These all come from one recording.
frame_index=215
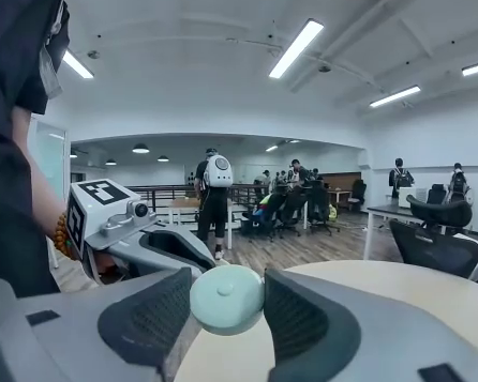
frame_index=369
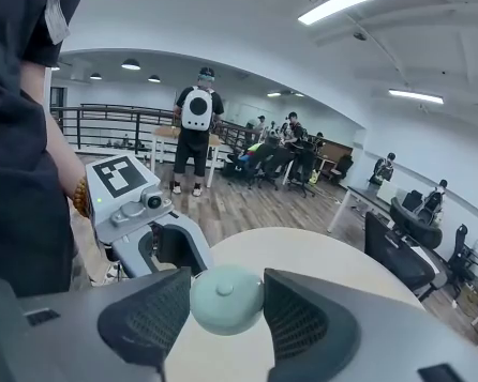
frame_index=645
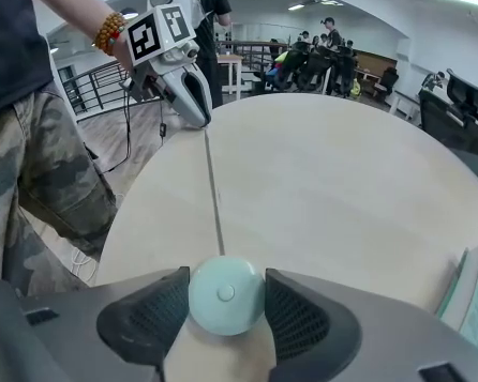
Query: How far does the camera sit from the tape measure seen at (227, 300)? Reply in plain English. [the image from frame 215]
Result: The depth of the tape measure seen at (227, 300) is 0.09m.
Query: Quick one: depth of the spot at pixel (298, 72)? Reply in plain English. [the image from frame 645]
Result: The camera sees the spot at pixel (298, 72) at a depth of 2.16m.
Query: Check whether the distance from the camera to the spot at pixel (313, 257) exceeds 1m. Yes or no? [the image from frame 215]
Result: yes
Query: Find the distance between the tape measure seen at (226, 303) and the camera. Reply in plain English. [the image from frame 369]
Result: The depth of the tape measure seen at (226, 303) is 0.10m.
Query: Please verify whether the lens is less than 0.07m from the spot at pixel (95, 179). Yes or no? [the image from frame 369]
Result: no
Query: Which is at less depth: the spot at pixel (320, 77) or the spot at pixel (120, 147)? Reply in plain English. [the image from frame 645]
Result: The nearer to the camera, of the spot at pixel (320, 77) and the spot at pixel (120, 147), is the spot at pixel (120, 147).
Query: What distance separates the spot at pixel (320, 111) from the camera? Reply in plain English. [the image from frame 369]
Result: From the lens, the spot at pixel (320, 111) is about 5.35m away.
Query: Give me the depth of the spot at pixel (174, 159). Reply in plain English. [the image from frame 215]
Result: The camera is separated from the spot at pixel (174, 159) by 4.90m.
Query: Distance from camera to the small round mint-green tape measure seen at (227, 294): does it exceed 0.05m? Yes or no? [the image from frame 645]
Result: yes
